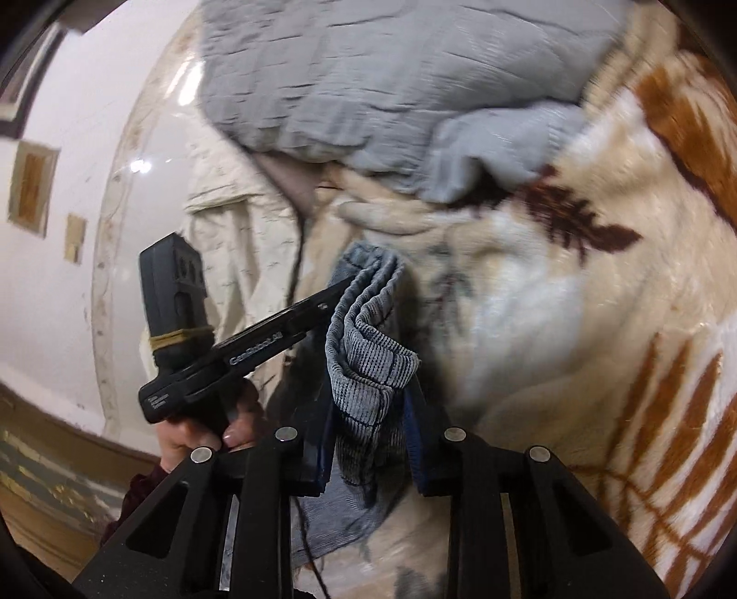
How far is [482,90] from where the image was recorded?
0.11 m

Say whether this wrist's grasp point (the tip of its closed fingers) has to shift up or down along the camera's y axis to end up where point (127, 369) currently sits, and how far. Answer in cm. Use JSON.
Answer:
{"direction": "down", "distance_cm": 21.2}

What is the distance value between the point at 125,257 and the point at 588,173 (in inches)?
39.17

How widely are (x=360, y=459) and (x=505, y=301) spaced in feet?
0.31

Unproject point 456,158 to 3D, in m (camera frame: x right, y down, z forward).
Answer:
(0.044, -0.073, 0.120)

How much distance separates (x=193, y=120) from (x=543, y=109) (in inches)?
20.87

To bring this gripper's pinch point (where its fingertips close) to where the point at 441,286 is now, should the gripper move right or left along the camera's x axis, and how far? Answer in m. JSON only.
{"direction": "right", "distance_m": 0.042}

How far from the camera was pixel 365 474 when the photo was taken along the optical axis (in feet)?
0.36

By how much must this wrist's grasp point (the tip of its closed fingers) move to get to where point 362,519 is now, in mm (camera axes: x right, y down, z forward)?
(-3, 96, 11)

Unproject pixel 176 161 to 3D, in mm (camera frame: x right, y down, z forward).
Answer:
(-500, -382, 546)

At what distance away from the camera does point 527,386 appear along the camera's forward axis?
0.10m

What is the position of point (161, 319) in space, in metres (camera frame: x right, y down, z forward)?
(-0.119, 0.007, 0.133)

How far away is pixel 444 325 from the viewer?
14.8 cm

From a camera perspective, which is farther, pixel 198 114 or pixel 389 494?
pixel 198 114

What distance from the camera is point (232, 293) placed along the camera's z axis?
1.465 ft

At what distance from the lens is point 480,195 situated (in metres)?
0.13

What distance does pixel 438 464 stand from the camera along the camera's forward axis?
0.216ft

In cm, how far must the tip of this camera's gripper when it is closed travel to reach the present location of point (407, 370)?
3.3

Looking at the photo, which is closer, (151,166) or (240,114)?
(240,114)

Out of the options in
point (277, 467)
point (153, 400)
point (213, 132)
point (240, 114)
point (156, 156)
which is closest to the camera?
point (277, 467)

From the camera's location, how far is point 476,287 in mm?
135

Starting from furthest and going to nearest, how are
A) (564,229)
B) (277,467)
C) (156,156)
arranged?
(156,156), (564,229), (277,467)

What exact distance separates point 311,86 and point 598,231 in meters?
0.23

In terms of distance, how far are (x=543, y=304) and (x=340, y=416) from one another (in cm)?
9.5

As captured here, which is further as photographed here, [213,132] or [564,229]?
[213,132]

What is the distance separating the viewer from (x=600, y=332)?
0.262 ft

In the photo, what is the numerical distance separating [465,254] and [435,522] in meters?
0.14
